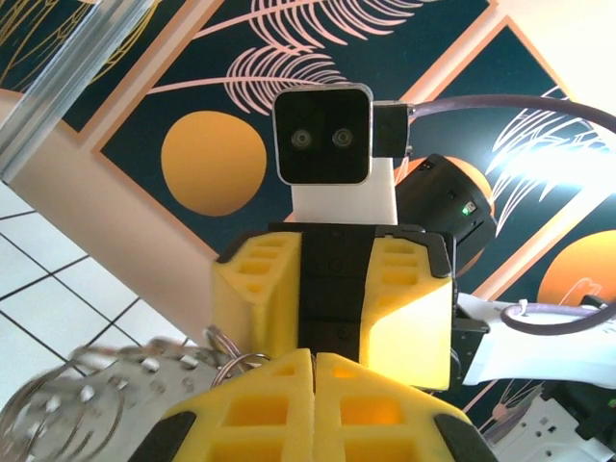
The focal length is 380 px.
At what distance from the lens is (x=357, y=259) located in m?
0.172

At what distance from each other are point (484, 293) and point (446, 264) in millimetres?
666

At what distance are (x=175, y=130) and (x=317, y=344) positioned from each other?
1.834ft

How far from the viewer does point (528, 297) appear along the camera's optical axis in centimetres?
72.1

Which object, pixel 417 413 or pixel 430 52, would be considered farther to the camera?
pixel 430 52

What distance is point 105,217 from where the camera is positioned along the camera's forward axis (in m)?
0.658

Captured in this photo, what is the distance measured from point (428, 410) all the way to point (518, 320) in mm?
282

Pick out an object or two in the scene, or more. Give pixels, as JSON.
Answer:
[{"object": "keyring", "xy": [106, 395]}]

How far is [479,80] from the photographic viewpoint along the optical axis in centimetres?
62.9

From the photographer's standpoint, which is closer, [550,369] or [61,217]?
[550,369]

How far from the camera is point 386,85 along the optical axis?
627mm

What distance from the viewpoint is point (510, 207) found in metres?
0.679

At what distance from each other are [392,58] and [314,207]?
52.8cm

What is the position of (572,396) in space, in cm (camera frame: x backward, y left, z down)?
(-38.4, -27.1, 16.6)

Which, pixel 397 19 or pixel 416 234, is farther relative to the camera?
pixel 397 19

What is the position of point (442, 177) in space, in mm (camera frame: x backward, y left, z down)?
(-237, -85, -35)

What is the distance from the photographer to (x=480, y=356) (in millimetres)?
283

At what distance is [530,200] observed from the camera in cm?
67.7
